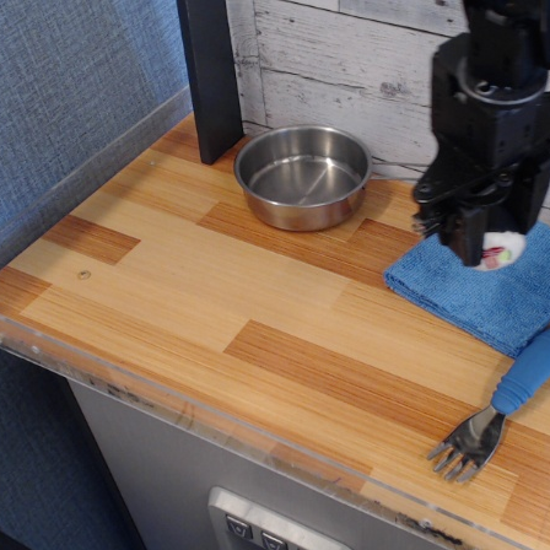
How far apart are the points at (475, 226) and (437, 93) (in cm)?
6.8
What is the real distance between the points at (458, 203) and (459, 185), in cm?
1.4
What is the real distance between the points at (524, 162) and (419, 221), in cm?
6.7
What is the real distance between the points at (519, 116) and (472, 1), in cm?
5.9
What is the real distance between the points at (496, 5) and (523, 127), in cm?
6.4
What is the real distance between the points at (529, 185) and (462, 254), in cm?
5.1
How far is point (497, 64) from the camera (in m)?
0.318
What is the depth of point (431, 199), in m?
0.351
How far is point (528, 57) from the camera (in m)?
0.312
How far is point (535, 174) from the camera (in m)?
0.386
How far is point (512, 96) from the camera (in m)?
0.322
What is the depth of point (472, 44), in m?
0.321
